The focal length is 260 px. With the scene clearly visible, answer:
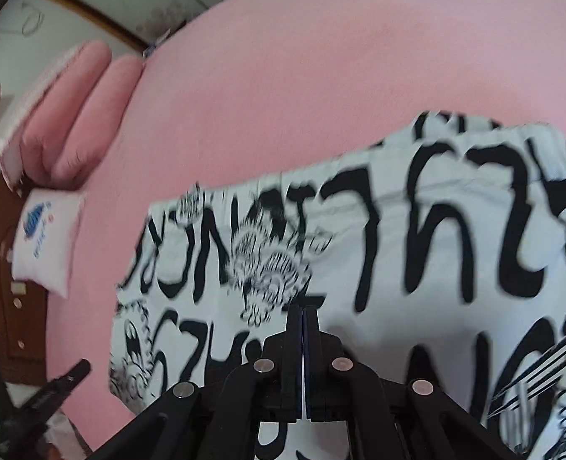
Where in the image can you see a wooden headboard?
(9, 298)

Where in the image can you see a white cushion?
(47, 244)

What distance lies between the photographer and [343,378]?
68 mm

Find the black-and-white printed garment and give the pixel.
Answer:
(436, 256)

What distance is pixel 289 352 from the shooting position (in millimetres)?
84

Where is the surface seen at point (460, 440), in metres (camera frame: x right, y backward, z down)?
(0.047, -0.037, 0.055)

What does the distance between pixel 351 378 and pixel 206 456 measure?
0.048 metres

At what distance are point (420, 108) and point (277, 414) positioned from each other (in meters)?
0.262

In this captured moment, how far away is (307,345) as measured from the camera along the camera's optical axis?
8.9cm

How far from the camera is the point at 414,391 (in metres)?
0.056

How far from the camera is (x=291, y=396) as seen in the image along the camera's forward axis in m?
0.064

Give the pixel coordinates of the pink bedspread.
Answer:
(311, 68)

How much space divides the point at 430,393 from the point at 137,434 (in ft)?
0.272

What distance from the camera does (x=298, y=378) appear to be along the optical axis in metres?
0.072

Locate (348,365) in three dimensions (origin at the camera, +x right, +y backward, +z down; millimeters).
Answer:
(21, -74, 44)

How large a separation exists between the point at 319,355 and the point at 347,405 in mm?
24

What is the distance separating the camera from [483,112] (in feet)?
0.552

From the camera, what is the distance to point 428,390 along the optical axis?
0.055 metres
